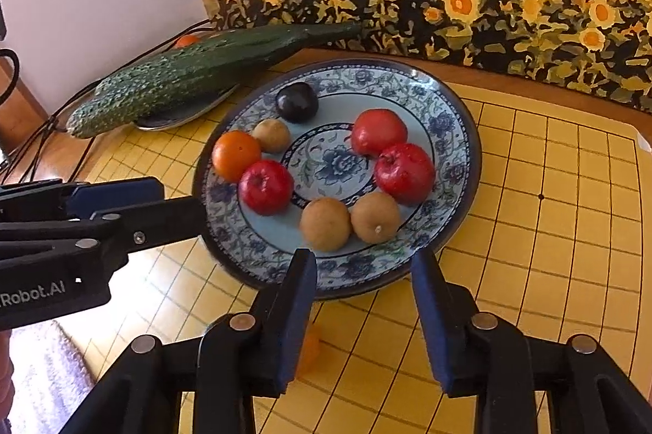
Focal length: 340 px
**Turn the image a quarter turn counterclockwise. Which of the orange seen at column 235, row 150 or the cucumber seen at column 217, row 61 would then be further right?**
The orange.

**If y counts upward from the bottom of the image, does min(y of the orange seen at column 235, row 150, y of the cucumber) equal the y of the orange seen at column 235, row 150?**
Yes.

